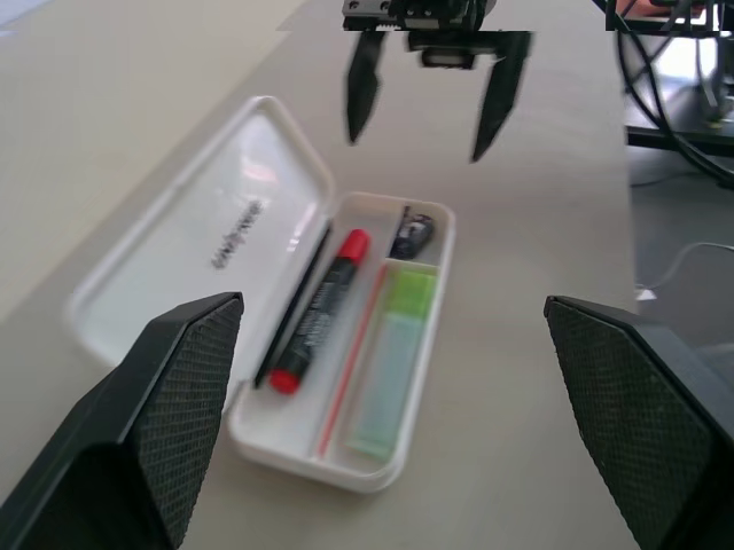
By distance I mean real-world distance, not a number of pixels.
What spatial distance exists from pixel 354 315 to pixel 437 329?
1.97 inches

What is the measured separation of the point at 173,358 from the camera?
67mm

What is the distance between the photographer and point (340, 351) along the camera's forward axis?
0.859ft

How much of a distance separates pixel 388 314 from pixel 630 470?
204 millimetres

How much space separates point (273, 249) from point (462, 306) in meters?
0.120

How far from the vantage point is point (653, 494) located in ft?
0.216

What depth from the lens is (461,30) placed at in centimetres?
25.7

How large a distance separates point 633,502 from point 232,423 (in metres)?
0.208

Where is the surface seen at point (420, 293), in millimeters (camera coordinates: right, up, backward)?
(32, -11, -279)

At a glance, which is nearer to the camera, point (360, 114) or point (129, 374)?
point (129, 374)

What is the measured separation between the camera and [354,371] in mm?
252

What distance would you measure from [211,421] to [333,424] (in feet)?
0.524

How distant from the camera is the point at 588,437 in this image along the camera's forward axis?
8.4cm

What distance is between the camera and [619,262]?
290 mm

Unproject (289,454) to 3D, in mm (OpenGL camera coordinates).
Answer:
(-39, -88, -224)

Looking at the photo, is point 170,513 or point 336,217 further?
point 336,217

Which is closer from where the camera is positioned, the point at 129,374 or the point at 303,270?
the point at 129,374

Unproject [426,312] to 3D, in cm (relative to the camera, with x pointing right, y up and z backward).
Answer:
(3.5, -2.1, -27.1)

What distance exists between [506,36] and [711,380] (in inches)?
9.58

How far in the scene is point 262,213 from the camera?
10.91 inches

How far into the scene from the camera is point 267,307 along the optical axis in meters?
0.267
